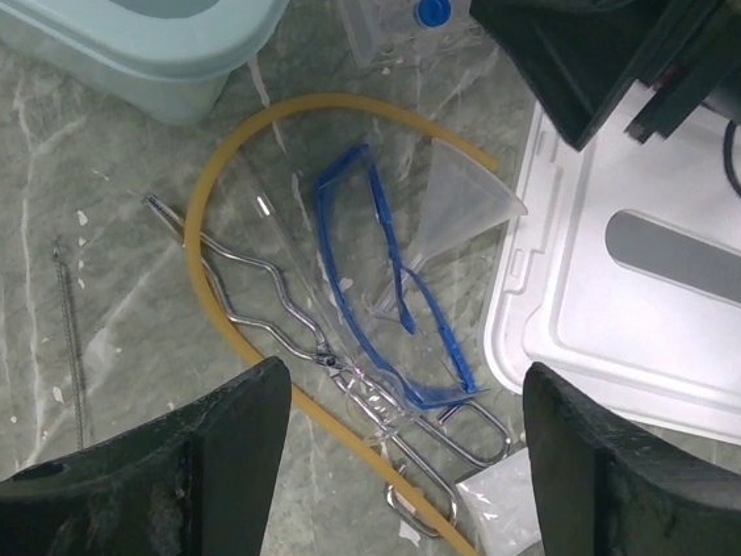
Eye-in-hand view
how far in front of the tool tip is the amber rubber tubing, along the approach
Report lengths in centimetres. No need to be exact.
19 centimetres.
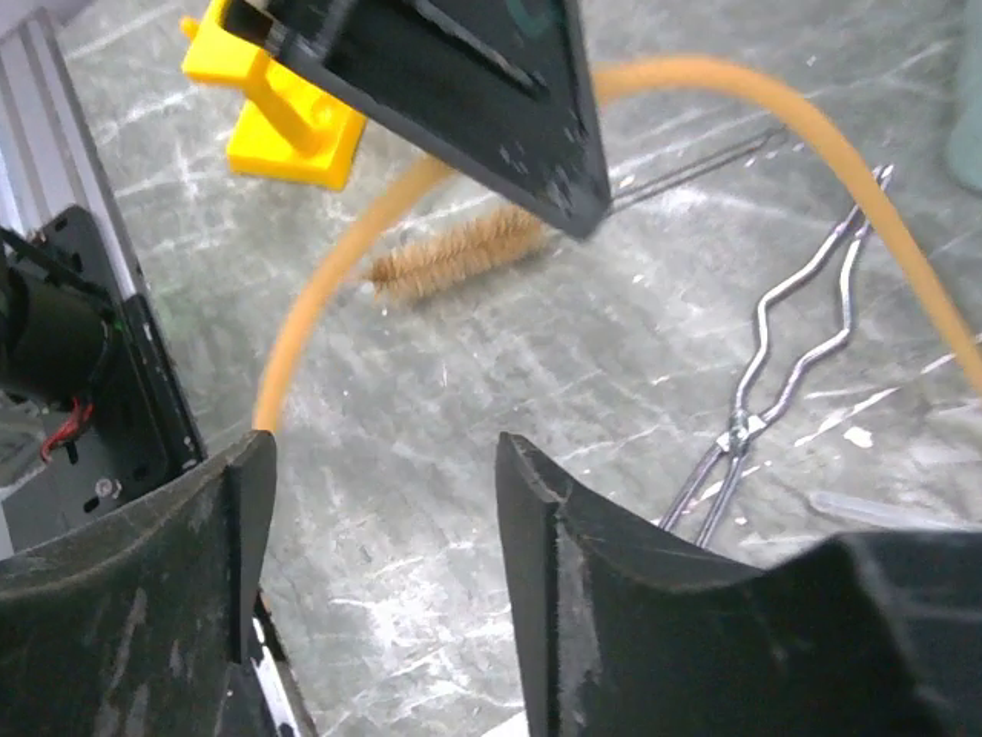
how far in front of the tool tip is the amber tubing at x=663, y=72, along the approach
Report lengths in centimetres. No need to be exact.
23 centimetres.
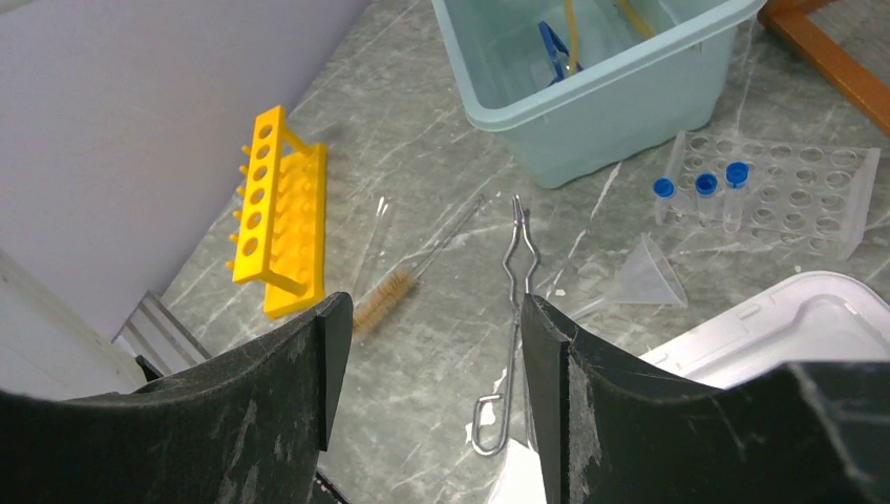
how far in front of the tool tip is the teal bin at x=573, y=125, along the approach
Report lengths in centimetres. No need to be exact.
22 centimetres.
